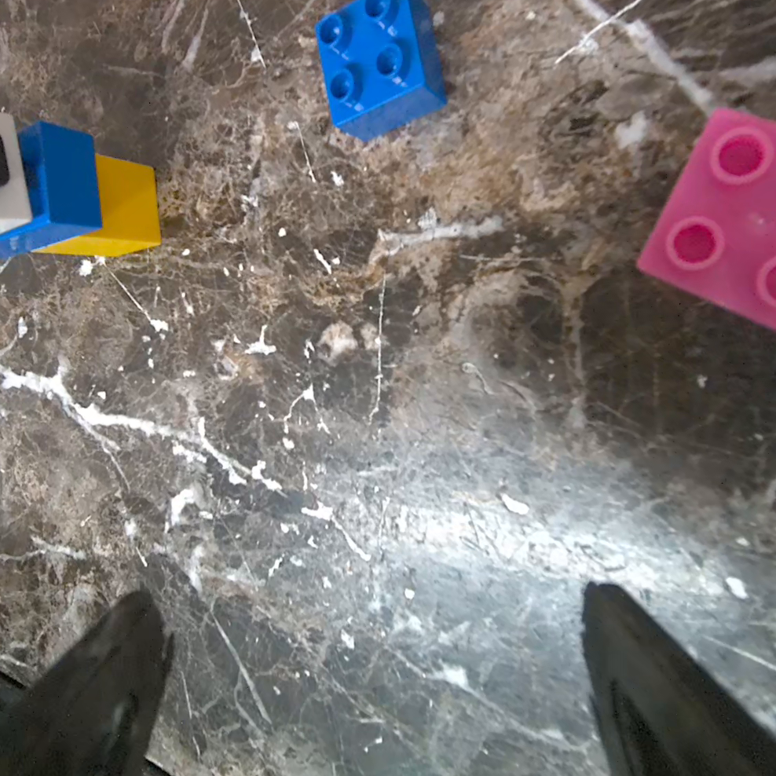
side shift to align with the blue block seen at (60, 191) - left by 105 millimeters
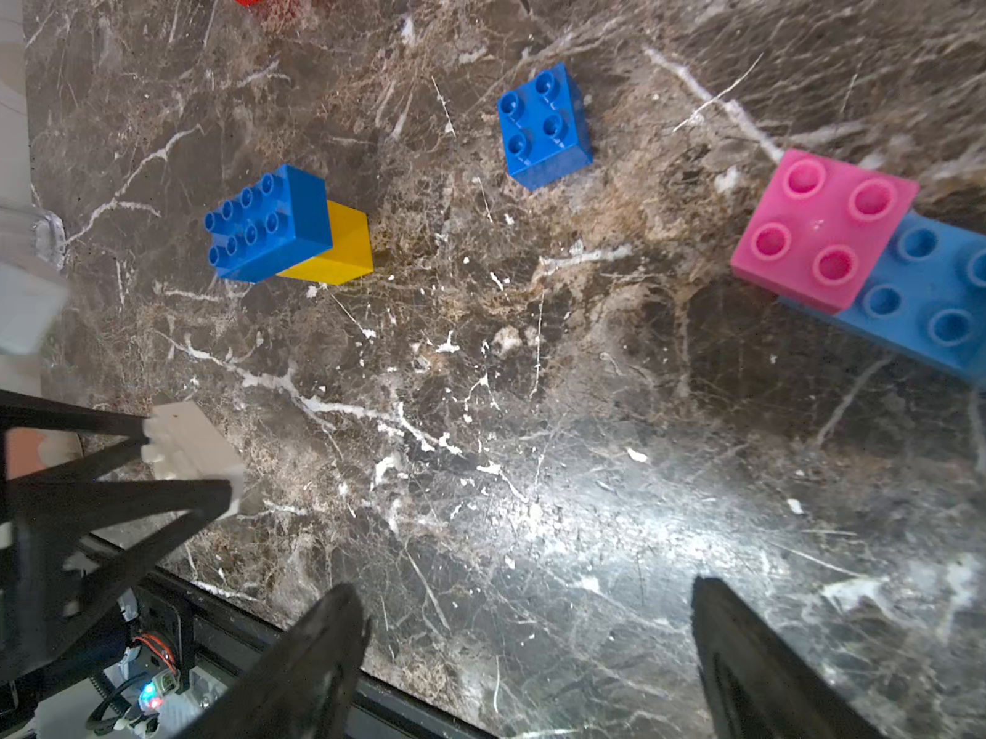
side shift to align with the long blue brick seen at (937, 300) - right by 112 millimeters
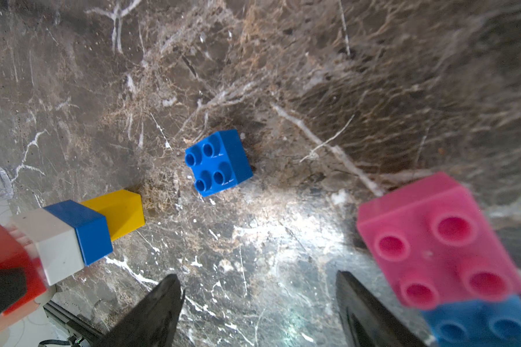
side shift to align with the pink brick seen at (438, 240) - right by 54 millimeters
